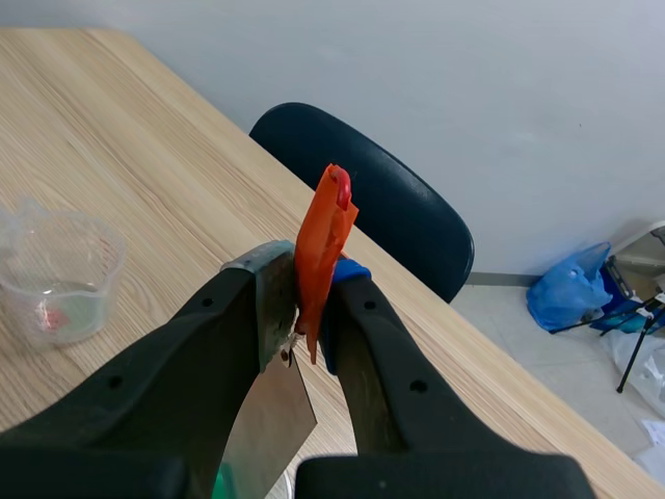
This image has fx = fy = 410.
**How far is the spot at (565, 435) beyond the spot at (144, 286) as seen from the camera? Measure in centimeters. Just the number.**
7.0

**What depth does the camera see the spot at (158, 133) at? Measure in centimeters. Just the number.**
61.0

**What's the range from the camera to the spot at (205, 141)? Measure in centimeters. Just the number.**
63.7

